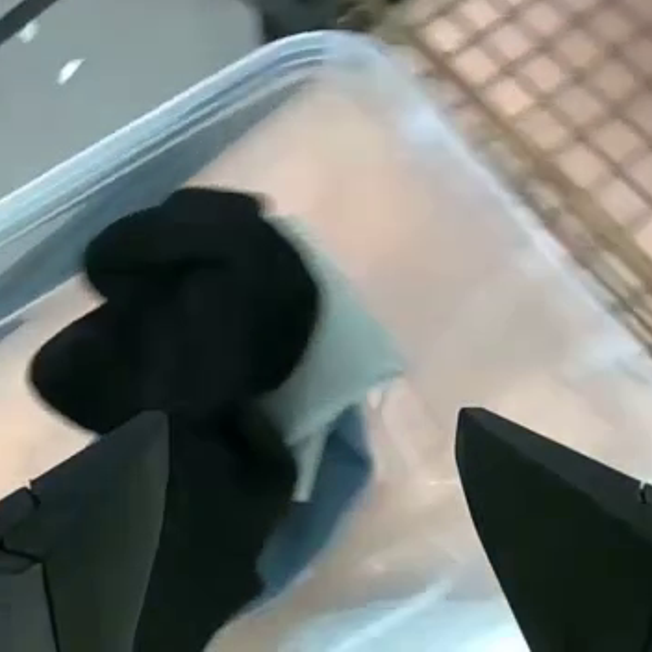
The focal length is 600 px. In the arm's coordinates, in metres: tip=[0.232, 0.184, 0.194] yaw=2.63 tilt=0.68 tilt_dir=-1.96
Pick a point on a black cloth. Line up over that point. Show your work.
Black cloth: at (195, 308)
Spot straight below the gripper: (314, 485)
Offset right in the picture ≈ -0.036 m
Offset up in the picture ≈ 0.050 m
Picture right, in the arm's axes = (cos(yaw), sin(yaw)) = (cos(2.63), sin(2.63)) = (-0.872, 0.490)
Picture up, in the arm's axes = (-sin(yaw), cos(yaw)) = (-0.490, -0.872)
Move = offset right * picture right + offset up * picture up = -0.036 * (-0.872, 0.490) + 0.050 * (-0.490, -0.872) = (0.007, -0.061) m
Goal = tip + move = (0.232, 0.184) + (0.007, -0.061) = (0.239, 0.123) m
Distance to move = sqrt(0.007^2 + (-0.061)^2) = 0.061 m
Lined up already (within 0.02 m)? 0.061 >= 0.02, so no
